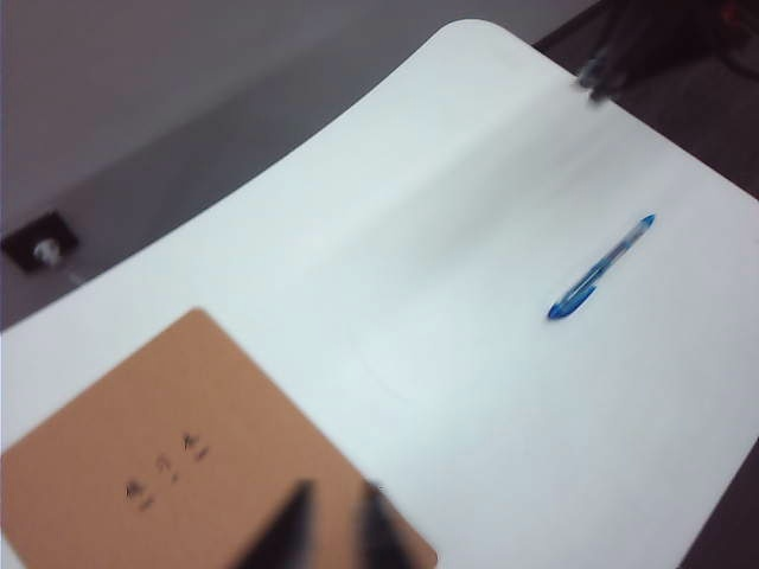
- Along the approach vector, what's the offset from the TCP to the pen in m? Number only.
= 0.328
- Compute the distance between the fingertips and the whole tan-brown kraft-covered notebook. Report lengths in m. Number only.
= 0.313
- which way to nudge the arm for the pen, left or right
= right
